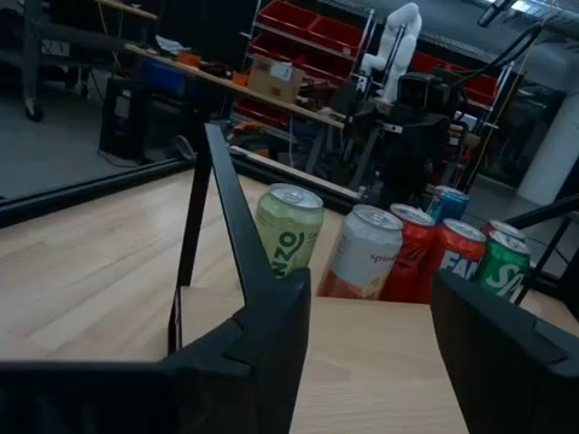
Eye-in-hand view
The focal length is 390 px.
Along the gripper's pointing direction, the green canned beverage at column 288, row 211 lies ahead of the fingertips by twenty-four centimetres.
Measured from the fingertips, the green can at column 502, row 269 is thirty-nine centimetres away.
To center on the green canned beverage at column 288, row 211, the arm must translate left.
